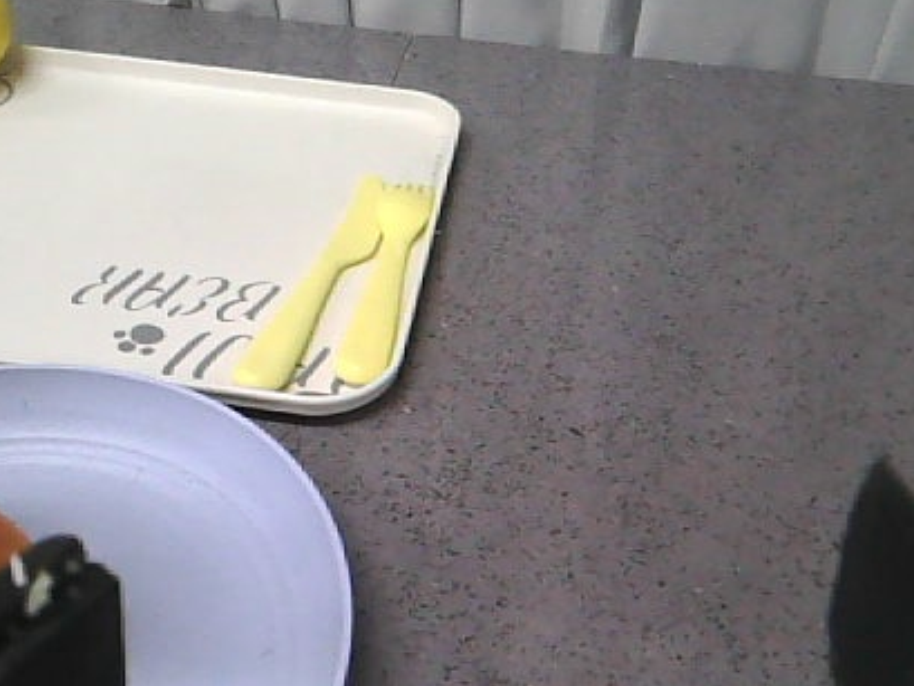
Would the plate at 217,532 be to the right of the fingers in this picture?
No.
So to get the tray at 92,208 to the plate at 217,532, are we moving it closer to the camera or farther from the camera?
Closer.
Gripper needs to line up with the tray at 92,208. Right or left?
Left.
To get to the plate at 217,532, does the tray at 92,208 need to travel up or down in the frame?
Down.
